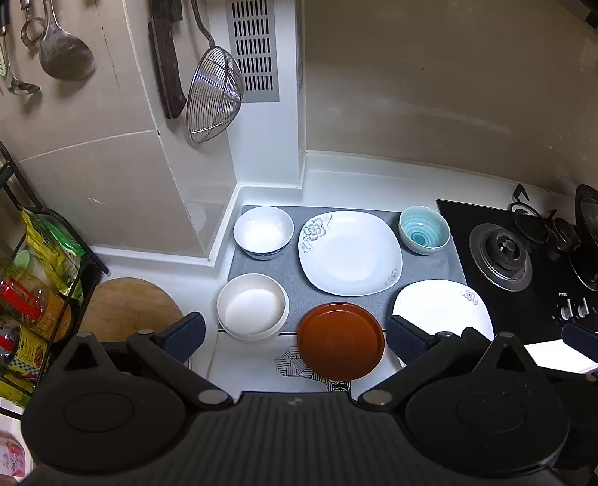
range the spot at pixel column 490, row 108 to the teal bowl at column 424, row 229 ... 14.9 inches.
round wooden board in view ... Y.
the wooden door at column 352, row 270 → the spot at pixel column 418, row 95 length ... No wooden door visible.
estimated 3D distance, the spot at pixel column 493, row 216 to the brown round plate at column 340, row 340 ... 22.5 inches.
